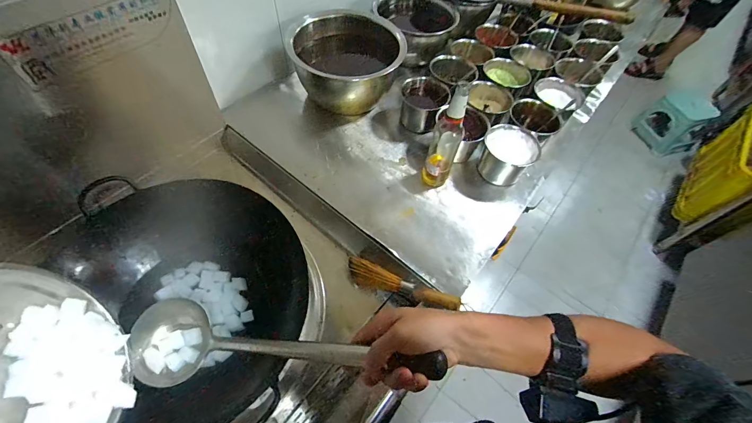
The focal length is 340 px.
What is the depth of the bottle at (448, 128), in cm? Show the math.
Edges: (463, 82), (432, 187)
Actual size ≈ 23.5 cm
Size in pixels = √((463 − 432)² + (187 − 82)²) = 109 px
Distance = focal length × actual size ÷ size in pixels = 340 × 23.5 ÷ 109 = 73.3 cm
